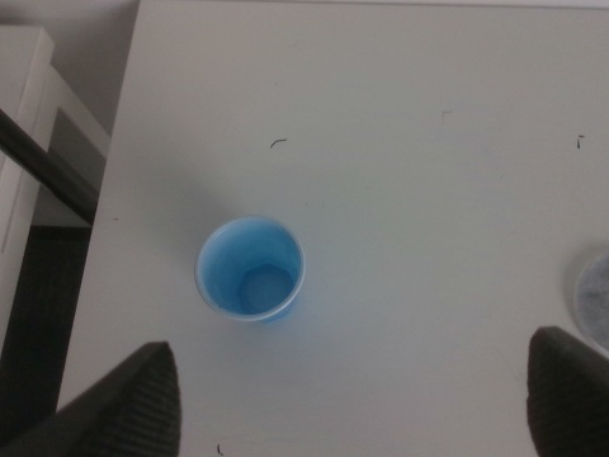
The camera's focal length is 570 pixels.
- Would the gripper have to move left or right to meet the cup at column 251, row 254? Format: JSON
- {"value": "left"}
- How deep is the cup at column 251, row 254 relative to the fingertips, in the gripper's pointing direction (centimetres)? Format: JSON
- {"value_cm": 28.7}
